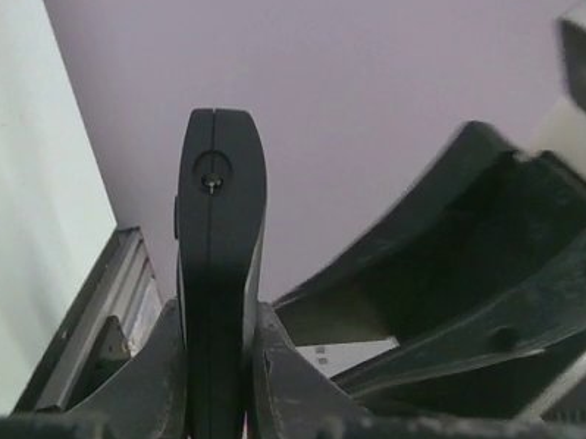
Report the depth value at the remote control @ <219, 220>. Report lengths in centimeters. Answer in JSON.
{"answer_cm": 8.1}
Report the depth value at the spot at pixel <513, 71>. Report lengths in centimeters. Answer in JSON.
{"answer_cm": 73.2}
Report the depth value at the spot at pixel <478, 335>. Report lengths in centimeters. Answer in JSON.
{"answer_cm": 18.2}
Report the depth value at the spot at pixel <80, 215>. Report lengths in centimeters. Answer in JSON.
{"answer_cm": 58.6}
